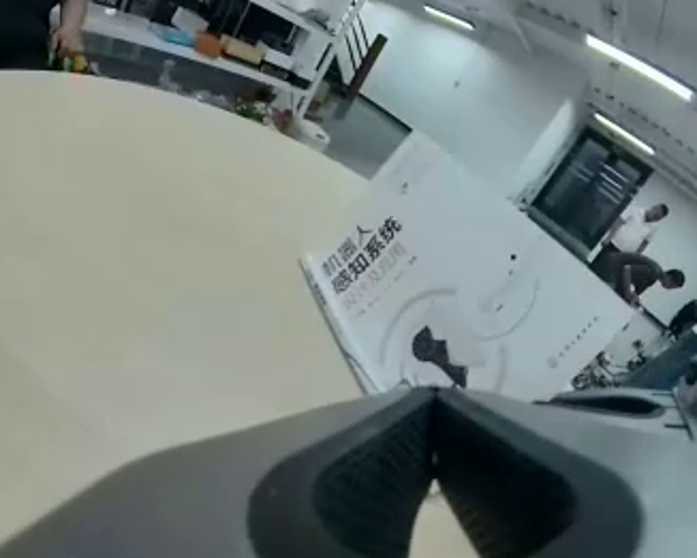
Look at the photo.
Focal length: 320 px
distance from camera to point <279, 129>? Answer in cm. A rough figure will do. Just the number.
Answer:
211
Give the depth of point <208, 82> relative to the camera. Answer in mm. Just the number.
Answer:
2149
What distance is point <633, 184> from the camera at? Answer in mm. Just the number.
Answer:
3785
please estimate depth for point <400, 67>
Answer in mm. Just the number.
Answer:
4842
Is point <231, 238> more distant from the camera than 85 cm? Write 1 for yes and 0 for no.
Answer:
0
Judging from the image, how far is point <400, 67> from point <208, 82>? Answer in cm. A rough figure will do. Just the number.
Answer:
398
